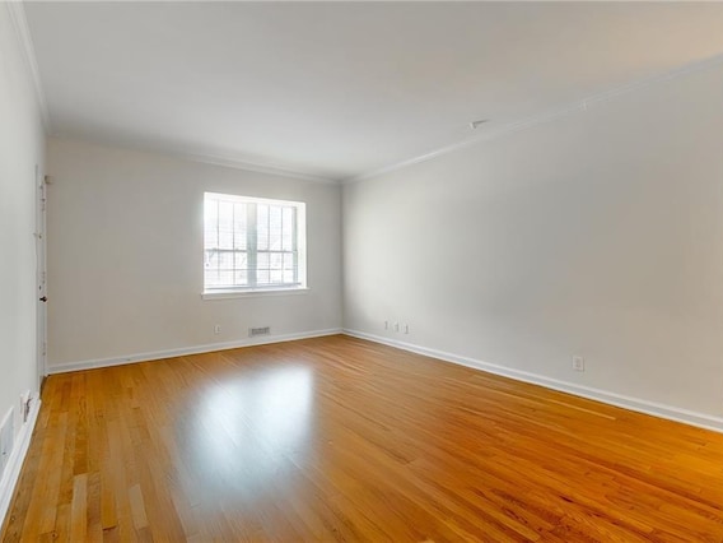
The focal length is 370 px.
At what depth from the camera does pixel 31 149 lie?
9.77 feet

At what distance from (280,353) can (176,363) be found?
127 centimetres

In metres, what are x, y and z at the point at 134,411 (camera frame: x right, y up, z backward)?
(-1.86, -1.14, -3.08)

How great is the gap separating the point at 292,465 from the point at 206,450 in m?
0.62

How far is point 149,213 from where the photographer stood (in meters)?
4.79

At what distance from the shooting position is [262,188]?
18.5ft

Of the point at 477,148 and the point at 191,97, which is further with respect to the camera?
the point at 477,148

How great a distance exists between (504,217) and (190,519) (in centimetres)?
365

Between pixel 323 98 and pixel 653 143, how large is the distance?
2.68 m

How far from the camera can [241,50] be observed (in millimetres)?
2526

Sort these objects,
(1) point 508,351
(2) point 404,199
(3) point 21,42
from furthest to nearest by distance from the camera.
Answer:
(2) point 404,199
(1) point 508,351
(3) point 21,42

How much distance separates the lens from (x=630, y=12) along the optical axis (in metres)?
2.14

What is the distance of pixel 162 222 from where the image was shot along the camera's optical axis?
487 centimetres

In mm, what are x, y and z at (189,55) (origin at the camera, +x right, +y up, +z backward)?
(-1186, 1485, -2579)

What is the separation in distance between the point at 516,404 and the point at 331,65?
3.08m

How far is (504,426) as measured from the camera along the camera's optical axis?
276 centimetres

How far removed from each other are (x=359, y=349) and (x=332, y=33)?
3890mm

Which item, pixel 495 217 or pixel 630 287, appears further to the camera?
pixel 495 217

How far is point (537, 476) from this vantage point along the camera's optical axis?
2.10 meters

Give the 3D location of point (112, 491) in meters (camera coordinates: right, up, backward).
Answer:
(-1.32, -1.16, -1.99)

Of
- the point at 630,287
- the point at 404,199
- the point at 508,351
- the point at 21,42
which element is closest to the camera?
the point at 21,42

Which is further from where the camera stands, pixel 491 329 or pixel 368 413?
pixel 491 329

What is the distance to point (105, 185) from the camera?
4503 millimetres
